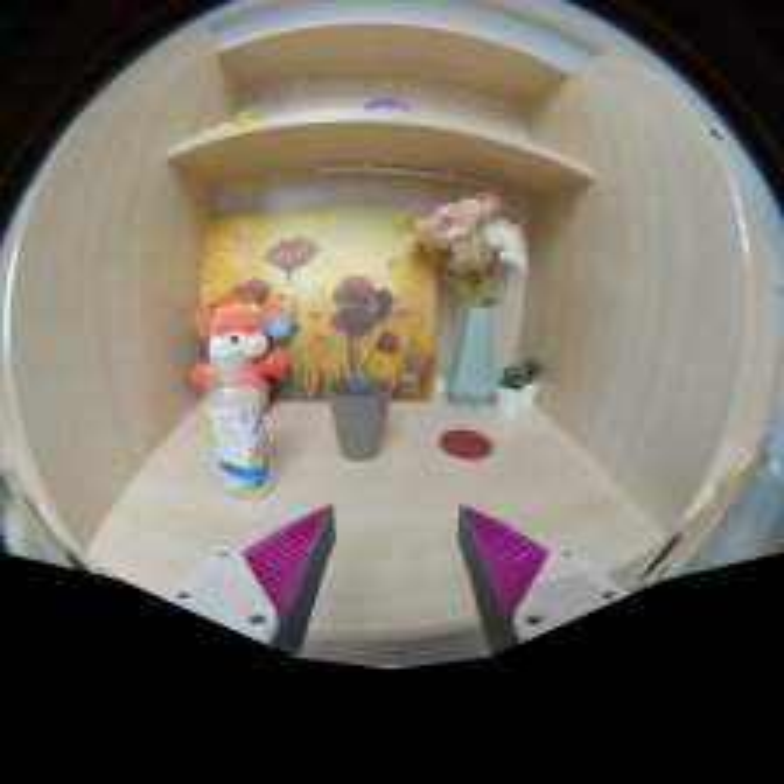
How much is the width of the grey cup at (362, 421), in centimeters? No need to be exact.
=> 7 cm.
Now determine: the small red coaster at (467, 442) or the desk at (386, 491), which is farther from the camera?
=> The small red coaster.
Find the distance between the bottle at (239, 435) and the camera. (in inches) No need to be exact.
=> 12 in.
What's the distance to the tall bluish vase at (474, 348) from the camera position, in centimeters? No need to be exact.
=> 56 cm.
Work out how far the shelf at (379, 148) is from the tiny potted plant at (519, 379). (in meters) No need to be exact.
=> 0.52 m.
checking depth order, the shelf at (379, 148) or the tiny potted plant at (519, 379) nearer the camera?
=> The shelf.
